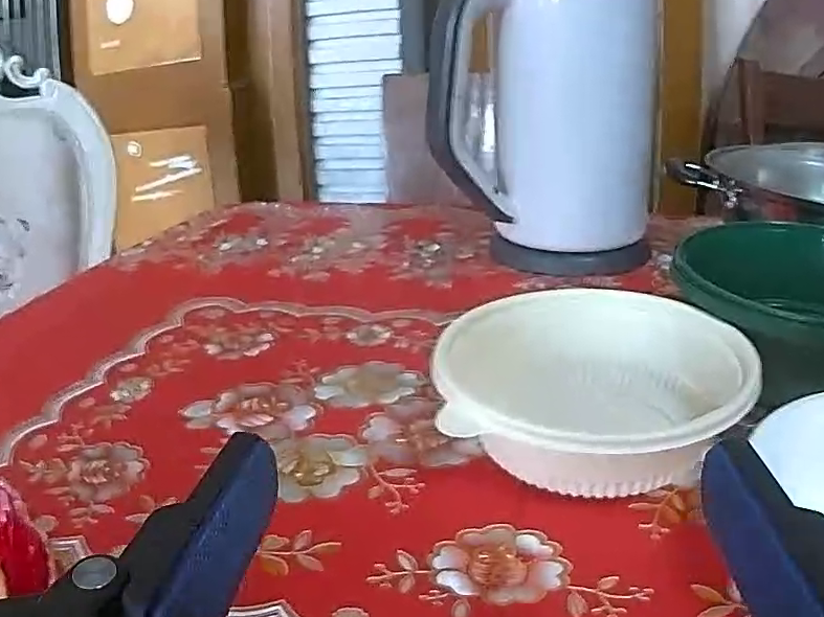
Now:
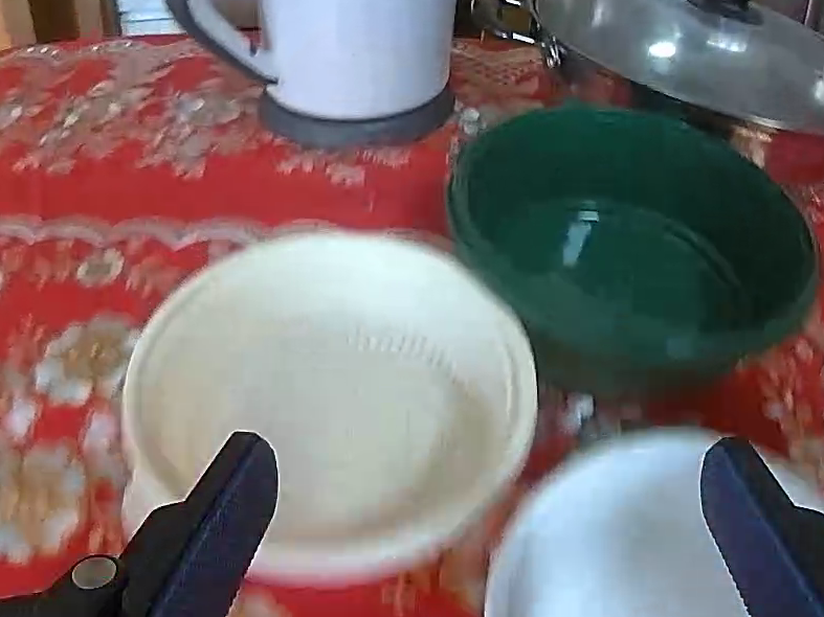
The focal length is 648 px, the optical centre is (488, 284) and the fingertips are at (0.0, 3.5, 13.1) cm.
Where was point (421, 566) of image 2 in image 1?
[669, 507]
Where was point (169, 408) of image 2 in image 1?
[457, 398]
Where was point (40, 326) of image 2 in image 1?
[314, 366]
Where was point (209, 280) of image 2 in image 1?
[487, 313]
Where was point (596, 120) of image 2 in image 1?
[773, 229]
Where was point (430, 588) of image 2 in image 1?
[681, 522]
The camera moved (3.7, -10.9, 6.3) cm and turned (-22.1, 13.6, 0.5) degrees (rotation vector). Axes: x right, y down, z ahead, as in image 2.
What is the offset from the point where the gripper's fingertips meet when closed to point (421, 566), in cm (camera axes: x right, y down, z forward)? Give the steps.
Same point in image 1: (669, 507)
Lens distortion: noticeable, but triangulation still works here
With the camera's turn undone = (669, 507) rotated by (22.1, -13.6, -0.5) degrees = (505, 244)
Shift in y = 244 - 566 = -322 px
Pixels from centre = 244 - 284 = -40 px
Depth = (focal length * move down - pixels from centre * move ahead) / shift = (648 * (-10.9) - (-40) * 6.3) / (-322) = (-7063.2 - (-252)) / (-322) = -6811.2 / (-322) = 21.2 cm
Right of the camera ≈ -2.3 cm
Down from the camera ≈ 9.9 cm
From the fingertips = (right, down, depth) - fingertips = (-2.3, 9.9, 21.2) - (0.0, 3.5, 13.1) = (-2.3, 6.4, 8.1) cm
Between the fingers? no
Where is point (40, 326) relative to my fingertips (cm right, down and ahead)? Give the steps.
Same point in image 1: (314, 366)
Lens distortion: noticeable, but triangulation still works here
With the camera's turn undone = (314, 366) rotated by (22.1, -13.6, -0.5) degrees = (124, 108)
Shift in y = 108 - 326 = -218 px
Pixels from centre = 108 - 284 = -176 px
Depth = (focal length * move down - pixels from centre * move ahead) / shift = (648 * (-10.9) - (-176) * 6.3) / (-218) = (-7063.2 - (-1108.8)) / (-218) = -5954.4 / (-218) = 27.3 cm
Right of the camera ≈ -22.9 cm
Down from the camera ≈ 2.2 cm
From the fingertips = (right, down, depth) - fingertips = (-22.9, 2.2, 27.3) - (0.0, 3.5, 13.1) = (-22.9, -1.3, 14.2) cm
Between the fingers? no
